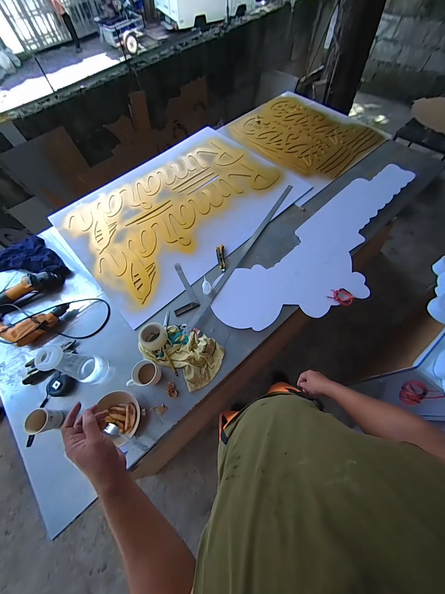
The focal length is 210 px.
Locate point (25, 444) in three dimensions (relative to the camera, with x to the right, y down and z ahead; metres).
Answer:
(-0.669, 0.499, 0.724)

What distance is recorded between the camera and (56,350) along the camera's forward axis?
629 mm

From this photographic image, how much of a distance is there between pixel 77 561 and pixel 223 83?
357.3 centimetres

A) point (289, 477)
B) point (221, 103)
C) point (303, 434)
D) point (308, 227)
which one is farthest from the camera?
point (221, 103)

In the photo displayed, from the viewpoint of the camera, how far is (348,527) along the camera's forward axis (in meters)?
0.183

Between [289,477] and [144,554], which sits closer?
[289,477]

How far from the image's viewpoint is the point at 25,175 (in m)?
1.456

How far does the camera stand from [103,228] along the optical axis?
114.6 centimetres

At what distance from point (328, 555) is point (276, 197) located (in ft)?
4.110

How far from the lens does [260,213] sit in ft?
3.643

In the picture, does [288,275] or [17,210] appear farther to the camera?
[17,210]

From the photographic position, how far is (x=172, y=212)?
1.175 metres

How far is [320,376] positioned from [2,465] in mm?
1969

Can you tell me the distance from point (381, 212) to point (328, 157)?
50.0cm

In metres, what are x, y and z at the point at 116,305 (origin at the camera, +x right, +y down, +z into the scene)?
(-0.477, 0.037, 0.960)

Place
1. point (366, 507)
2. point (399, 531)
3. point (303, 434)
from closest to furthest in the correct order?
point (399, 531)
point (366, 507)
point (303, 434)

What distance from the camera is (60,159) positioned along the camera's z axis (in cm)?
152.5

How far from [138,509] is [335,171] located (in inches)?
63.96

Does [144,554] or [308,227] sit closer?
[144,554]

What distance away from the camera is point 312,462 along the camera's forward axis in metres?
0.272

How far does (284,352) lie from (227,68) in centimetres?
251.2

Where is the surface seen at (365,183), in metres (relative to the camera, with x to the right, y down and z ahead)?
(0.792, -0.631, 1.183)

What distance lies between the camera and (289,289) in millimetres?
931
